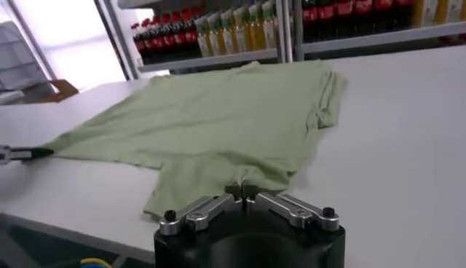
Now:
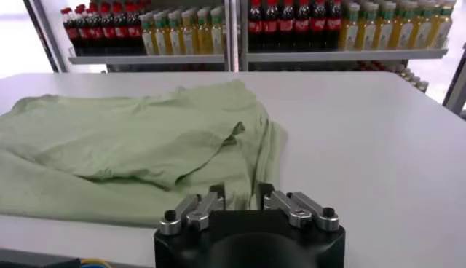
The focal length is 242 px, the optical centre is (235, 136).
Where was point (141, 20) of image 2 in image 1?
[196, 25]
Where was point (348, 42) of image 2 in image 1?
[425, 16]
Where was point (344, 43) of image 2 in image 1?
[420, 18]
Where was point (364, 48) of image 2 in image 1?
[448, 20]
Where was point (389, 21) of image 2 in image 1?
out of view
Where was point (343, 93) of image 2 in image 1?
[415, 75]
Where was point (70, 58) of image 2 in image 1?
[139, 67]
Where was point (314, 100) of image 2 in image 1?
[376, 86]
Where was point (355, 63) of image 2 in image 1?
[436, 40]
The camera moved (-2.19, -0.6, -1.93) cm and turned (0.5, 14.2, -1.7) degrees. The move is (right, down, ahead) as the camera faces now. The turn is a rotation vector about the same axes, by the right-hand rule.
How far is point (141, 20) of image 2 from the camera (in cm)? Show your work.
Same point in image 1: (196, 25)
Lens distortion: small
With the camera's turn undone = (196, 25) rotated by (-0.5, -14.2, 1.7) degrees = (134, 17)
Parallax in x = 134 − 141 = -7 px, too small to triangulate
Depth by eye ≈ 119.3 cm
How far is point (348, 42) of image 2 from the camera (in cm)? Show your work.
Same point in image 1: (425, 16)
Lens distortion: small
With the camera's turn undone = (425, 16) rotated by (-0.5, -14.2, 1.7) degrees = (345, 39)
Parallax in x = 345 − 348 = -3 px, too small to triangulate
Depth by eye ≈ 110.4 cm
